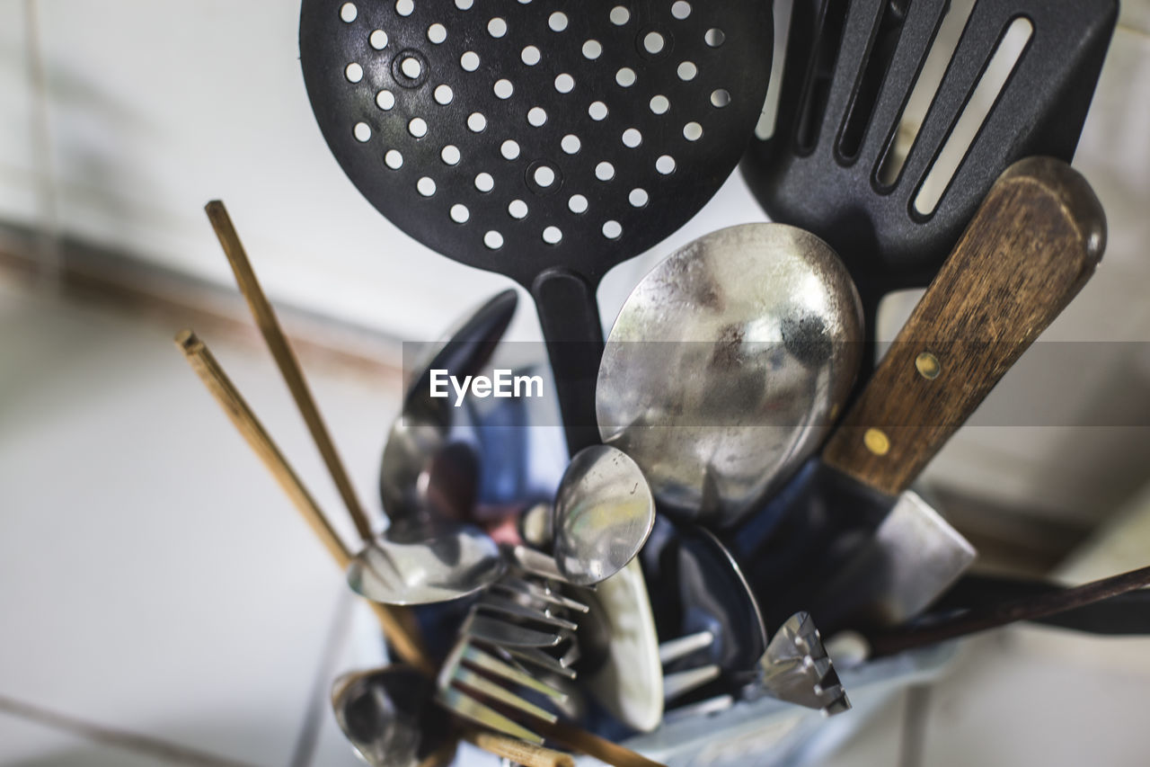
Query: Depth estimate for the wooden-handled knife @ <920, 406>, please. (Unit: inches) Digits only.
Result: 12.3
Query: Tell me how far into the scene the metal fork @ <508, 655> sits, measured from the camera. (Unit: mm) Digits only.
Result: 318
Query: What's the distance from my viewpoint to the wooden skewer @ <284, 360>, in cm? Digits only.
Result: 32.2
